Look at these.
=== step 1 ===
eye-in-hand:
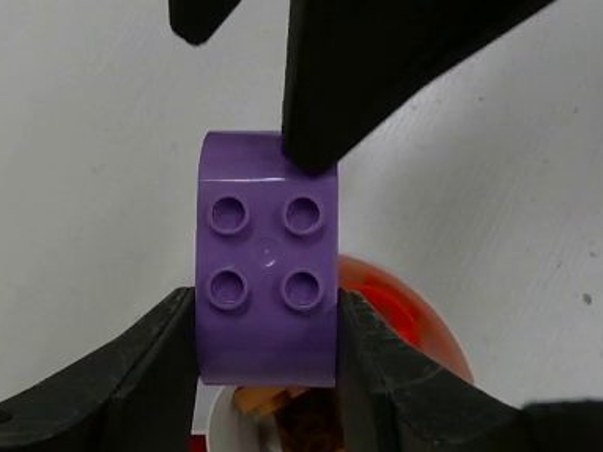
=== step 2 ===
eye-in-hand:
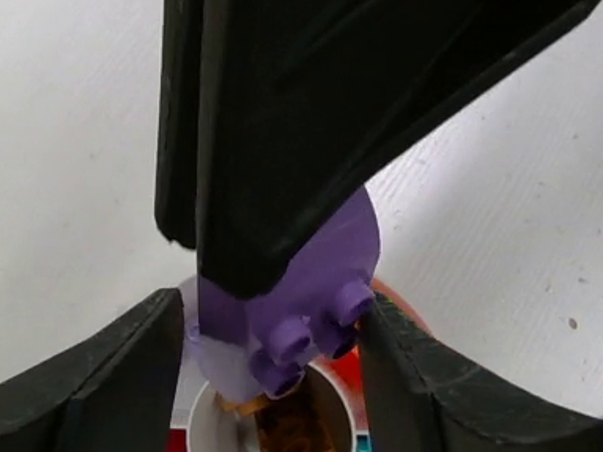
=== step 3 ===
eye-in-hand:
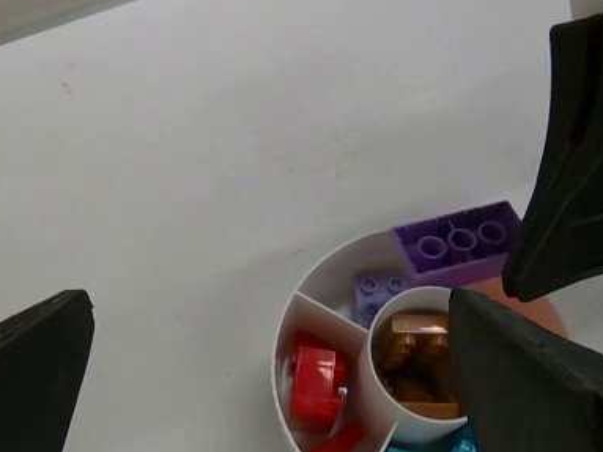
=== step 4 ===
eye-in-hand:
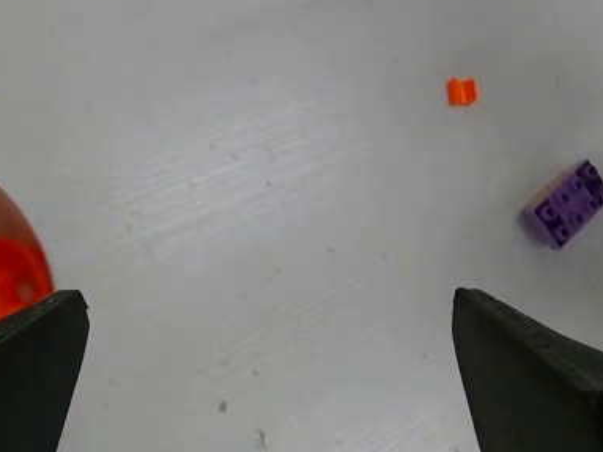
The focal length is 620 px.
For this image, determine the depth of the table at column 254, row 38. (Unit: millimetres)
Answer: 372
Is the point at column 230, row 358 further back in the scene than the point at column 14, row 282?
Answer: Yes.
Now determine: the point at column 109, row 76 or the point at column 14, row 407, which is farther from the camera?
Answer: point at column 109, row 76
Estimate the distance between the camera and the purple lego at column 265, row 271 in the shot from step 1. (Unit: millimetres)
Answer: 136
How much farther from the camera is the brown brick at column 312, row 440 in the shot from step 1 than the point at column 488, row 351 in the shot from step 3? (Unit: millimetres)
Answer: 135
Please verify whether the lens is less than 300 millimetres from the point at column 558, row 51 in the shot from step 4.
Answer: No.
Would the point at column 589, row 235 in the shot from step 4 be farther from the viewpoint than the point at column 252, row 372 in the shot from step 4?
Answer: Yes.
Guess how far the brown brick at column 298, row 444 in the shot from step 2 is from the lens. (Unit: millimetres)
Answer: 256
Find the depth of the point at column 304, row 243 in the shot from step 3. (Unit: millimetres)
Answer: 425
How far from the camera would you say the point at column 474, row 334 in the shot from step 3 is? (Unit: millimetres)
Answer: 131
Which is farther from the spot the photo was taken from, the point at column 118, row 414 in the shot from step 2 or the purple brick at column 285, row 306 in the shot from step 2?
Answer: purple brick at column 285, row 306 in the shot from step 2
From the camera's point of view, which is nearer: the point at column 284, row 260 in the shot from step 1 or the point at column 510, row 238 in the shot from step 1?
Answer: point at column 284, row 260 in the shot from step 1
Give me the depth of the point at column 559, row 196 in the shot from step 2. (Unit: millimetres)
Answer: 350
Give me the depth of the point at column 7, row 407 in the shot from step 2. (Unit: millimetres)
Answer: 77
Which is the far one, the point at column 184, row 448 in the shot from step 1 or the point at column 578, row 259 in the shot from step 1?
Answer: point at column 578, row 259 in the shot from step 1
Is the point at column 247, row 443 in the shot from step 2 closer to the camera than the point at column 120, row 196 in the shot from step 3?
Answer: Yes.
